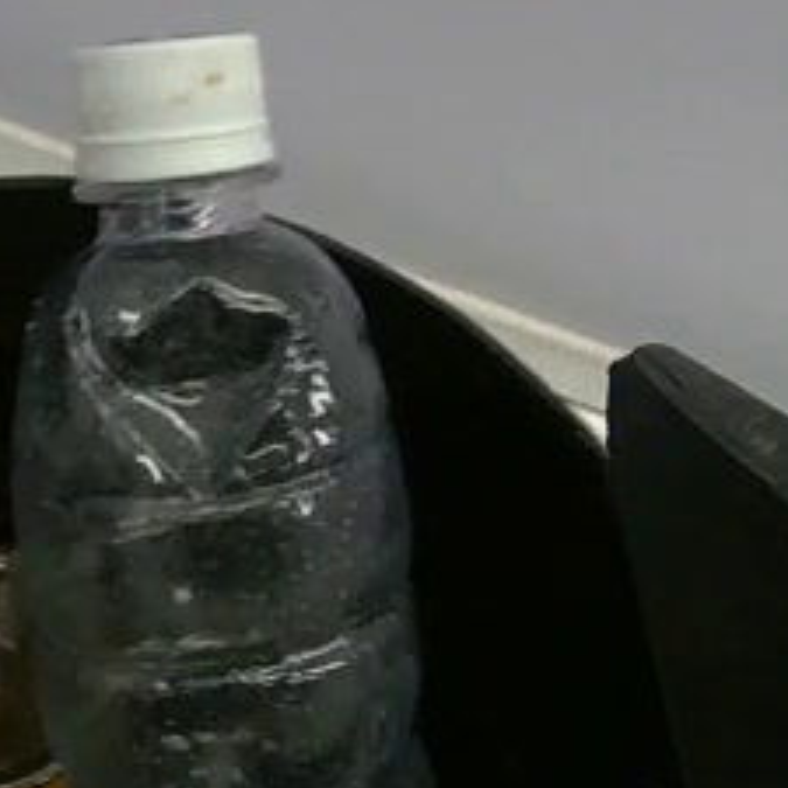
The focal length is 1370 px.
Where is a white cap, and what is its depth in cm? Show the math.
Pixel: (176, 103)
Opposite edges: (79, 118), (264, 100)
Span in the image = √((264 - 79)² + (118 - 100)²) = 186 px
True span ≈ 2.8 cm
Depth = focal length · true span / span in the image = 1370 · 2.8 / 186 = 20.6 cm
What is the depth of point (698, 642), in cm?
12.2
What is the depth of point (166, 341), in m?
0.199
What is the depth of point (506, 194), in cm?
54.6
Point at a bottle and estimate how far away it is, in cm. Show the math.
Pixel: (215, 541)
Opposite edges: (17, 567), (408, 533)
Span in the image = √((408 - 17)² + (567 - 533)²) = 392 px
True span ≈ 6.2 cm
Depth = focal length · true span / span in the image = 1370 · 6.2 / 392 = 21.7 cm
